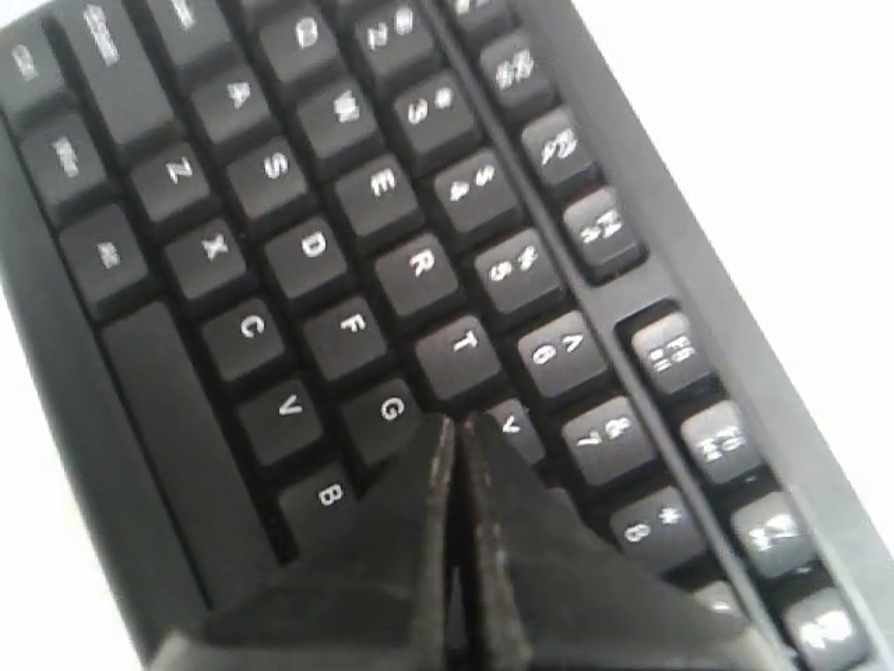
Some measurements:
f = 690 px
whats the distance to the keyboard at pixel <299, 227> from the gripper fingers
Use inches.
2.6 inches
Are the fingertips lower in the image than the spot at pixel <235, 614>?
No
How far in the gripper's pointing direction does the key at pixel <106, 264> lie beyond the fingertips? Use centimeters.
4.3 centimeters
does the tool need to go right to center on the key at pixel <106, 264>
No
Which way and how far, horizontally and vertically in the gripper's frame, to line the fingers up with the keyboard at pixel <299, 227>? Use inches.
1.3 inches left / 1.5 inches up
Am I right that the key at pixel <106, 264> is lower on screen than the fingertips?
No
